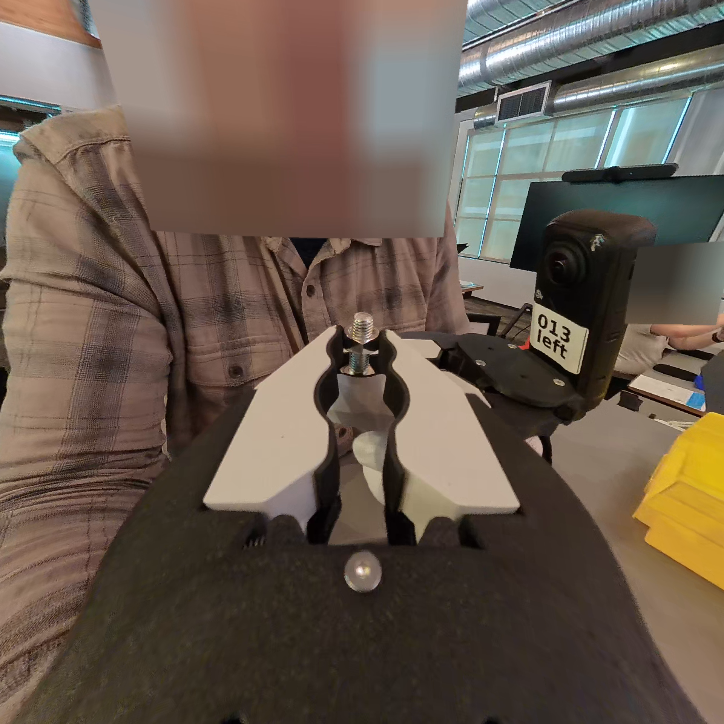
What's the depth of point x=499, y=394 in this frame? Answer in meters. 0.155 m
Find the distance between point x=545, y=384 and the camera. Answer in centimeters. 16.2 cm
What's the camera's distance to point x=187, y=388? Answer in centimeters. 32.2 cm
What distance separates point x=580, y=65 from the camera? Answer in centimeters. 357.1 cm
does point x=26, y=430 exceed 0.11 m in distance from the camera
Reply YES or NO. YES
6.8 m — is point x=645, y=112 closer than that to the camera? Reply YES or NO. YES
